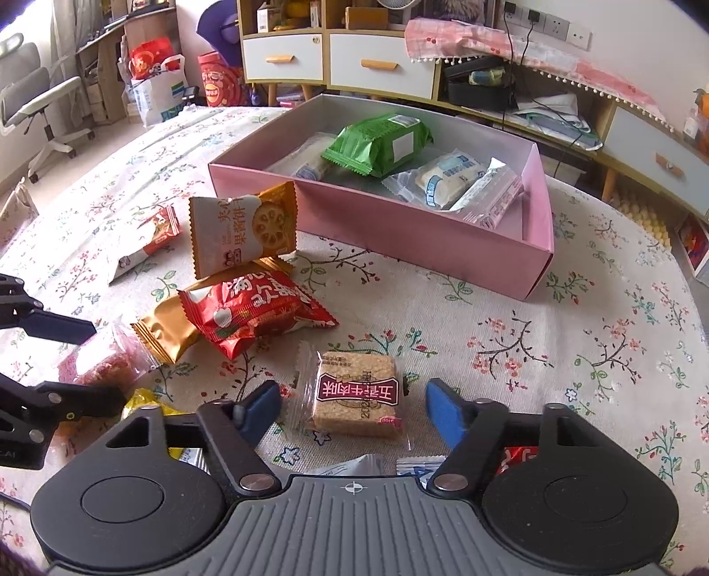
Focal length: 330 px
Operator: Of the two, the point at (622, 440) and the point at (442, 138), which is closest to the camera?
Robot: The point at (622, 440) sits closer.
Operator: How long would a straight line from the point at (564, 131) to the point at (211, 391) be (cm)?
Robot: ~103.8 cm
Operator: The point at (250, 341) is how far from the camera (cm)?
Robot: The depth is 15.6 cm.
Operator: How far into the scene is the point at (287, 106), counting from the camera (cm)?
Robot: I'd estimate 114.6 cm.
Operator: Seen from the camera, which is farther off, the point at (211, 391) or the point at (323, 130)?
Robot: Looks like the point at (323, 130).
Operator: Determine whether the point at (564, 131) is located at a distance greater than 140 cm from the camera. (Y/N)
Robot: N
Operator: I'd like to know the distance between the point at (250, 341) and the point at (442, 138). [cm]
Robot: Roughly 30.0 cm in a straight line.
